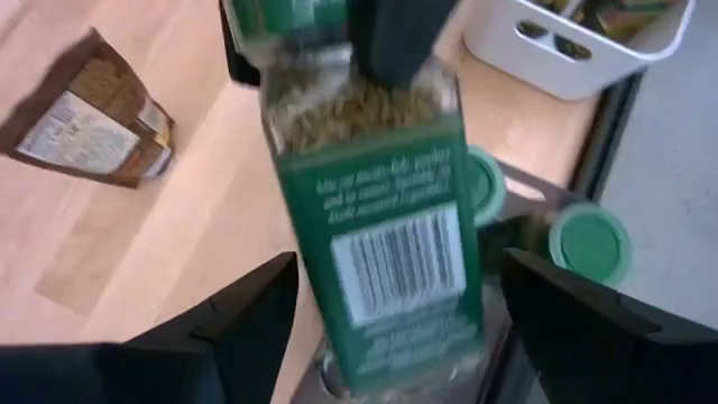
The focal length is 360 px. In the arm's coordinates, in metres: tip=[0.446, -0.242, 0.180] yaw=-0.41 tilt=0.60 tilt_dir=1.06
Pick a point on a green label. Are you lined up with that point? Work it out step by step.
Green label: at (386, 242)
Where the gripper would land if lowered vertically: (395, 266)
Offset right in the image ≈ -0.007 m
Offset up in the image ≈ 0.002 m
Image right, in the arm's axes = (cos(yaw), sin(yaw)) = (cos(-0.41), sin(-0.41)) = (0.917, -0.399)
Image up, in the arm's axes = (-sin(yaw), cos(yaw)) = (0.399, 0.917)
Move = offset right × image right + offset up × image up = -0.007 × (0.917, -0.399) + 0.002 × (0.399, 0.917) = (-0.006, 0.005) m
New position = tip + move = (0.446, -0.242) + (-0.006, 0.005) = (0.440, -0.237) m
Length of the move = √((-0.006)² + 0.005²) = 0.008 m
Lined up (within 0.02 m)? 0.008 < 0.02, so yes
